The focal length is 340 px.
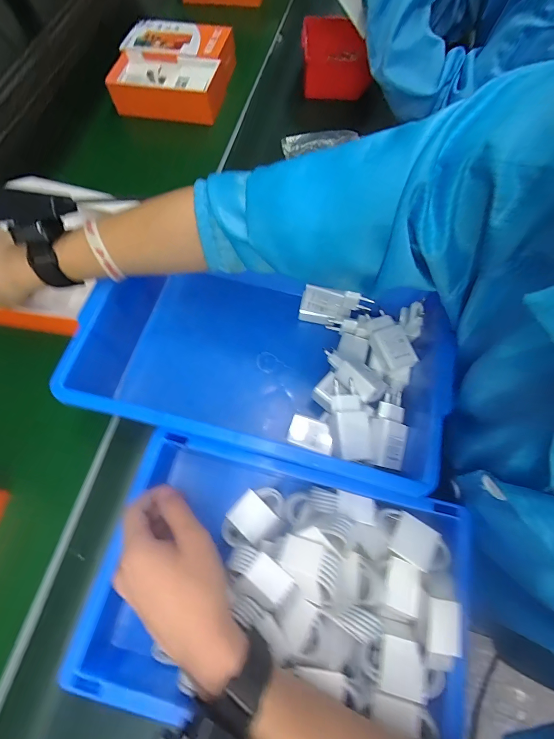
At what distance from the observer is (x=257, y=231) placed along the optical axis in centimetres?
28.3

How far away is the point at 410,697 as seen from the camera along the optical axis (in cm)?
27.4

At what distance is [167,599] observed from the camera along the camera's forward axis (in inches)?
9.28

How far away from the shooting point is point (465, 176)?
0.662 ft

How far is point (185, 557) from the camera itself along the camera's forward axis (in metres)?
0.257

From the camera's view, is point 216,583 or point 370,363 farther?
point 370,363

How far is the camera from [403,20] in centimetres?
43.8

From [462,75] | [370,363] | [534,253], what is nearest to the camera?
[534,253]

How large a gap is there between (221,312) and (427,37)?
456 millimetres

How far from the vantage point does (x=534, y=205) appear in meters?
0.186

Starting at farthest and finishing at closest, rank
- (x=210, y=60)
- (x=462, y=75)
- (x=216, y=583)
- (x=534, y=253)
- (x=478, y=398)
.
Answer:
(x=210, y=60)
(x=462, y=75)
(x=478, y=398)
(x=216, y=583)
(x=534, y=253)

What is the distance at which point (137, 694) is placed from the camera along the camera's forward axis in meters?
0.266

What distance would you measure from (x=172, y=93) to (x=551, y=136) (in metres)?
0.607

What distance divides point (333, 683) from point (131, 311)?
39.7 cm

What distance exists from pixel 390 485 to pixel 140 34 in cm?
84.6

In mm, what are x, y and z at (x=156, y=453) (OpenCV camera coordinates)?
(-116, 80, 329)

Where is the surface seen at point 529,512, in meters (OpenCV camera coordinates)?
(0.154, 0.087, 0.209)

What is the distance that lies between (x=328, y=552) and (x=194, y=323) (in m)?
0.298

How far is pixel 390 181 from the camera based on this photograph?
22.2 cm

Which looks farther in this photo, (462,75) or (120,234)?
(462,75)

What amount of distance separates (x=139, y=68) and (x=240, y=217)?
1.880ft

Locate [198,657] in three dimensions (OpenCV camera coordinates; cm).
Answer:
(-5.2, 18.9, 22.6)
